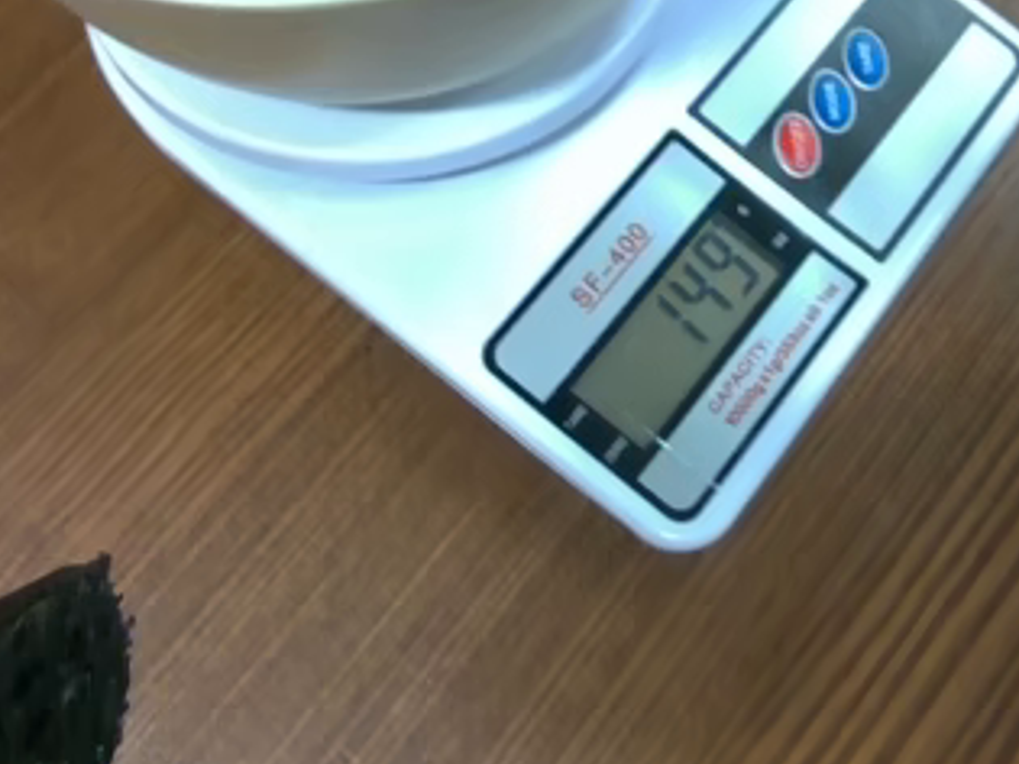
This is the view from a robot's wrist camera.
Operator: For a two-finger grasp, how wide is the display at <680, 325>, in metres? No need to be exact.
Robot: about 0.02 m
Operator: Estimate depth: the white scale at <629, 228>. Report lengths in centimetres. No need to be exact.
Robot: about 23 cm
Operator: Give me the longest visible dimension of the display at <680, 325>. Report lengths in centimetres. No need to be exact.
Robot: about 5 cm
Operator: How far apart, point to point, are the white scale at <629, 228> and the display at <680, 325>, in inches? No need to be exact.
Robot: about 1 in
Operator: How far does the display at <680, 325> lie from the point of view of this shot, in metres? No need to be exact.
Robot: about 0.23 m
